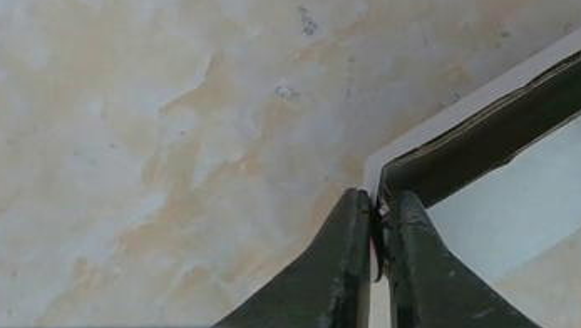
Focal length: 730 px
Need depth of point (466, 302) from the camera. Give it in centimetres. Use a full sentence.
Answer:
Point (466, 302) has a depth from the camera of 8.8 centimetres.
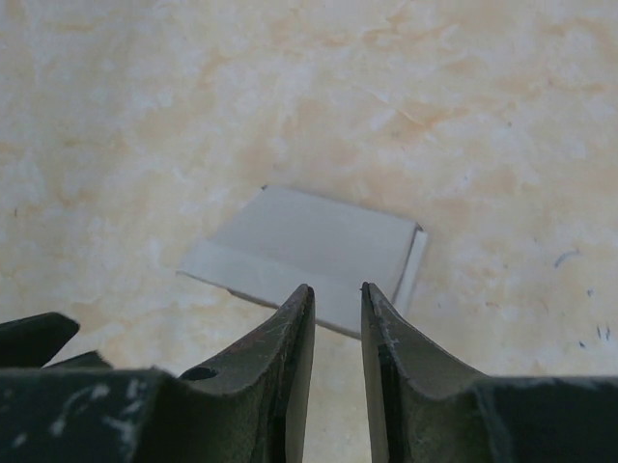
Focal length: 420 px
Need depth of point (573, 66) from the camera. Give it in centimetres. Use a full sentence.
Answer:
Point (573, 66) has a depth from the camera of 30.2 centimetres.
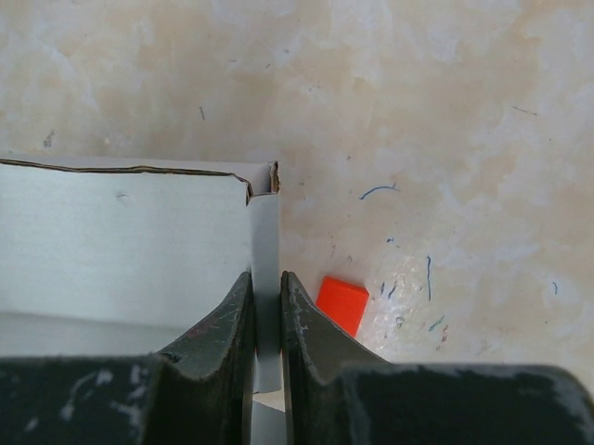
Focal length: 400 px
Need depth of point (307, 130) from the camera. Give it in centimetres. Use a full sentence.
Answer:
Point (307, 130) has a depth from the camera of 21.7 centimetres.
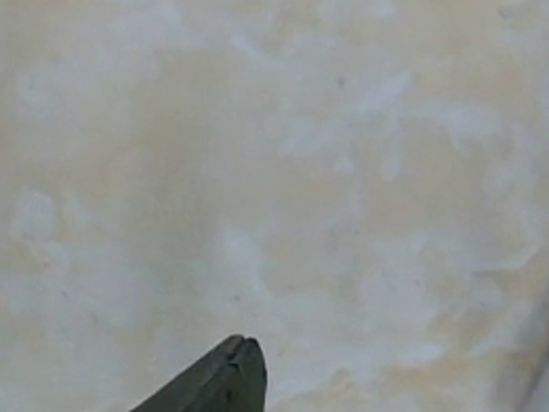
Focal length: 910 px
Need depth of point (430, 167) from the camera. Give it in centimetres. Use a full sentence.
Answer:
Point (430, 167) has a depth from the camera of 30.7 centimetres.
